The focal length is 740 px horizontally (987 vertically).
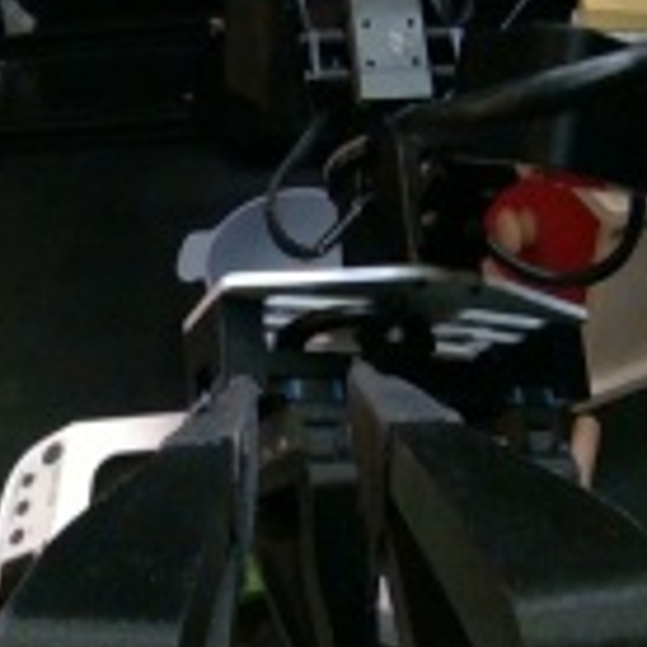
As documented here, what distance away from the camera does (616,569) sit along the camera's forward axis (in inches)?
3.28

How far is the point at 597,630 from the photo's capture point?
7.6cm

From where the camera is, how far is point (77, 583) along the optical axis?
0.255ft

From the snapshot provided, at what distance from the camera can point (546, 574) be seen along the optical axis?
0.271 feet

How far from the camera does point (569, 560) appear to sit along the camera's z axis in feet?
0.278
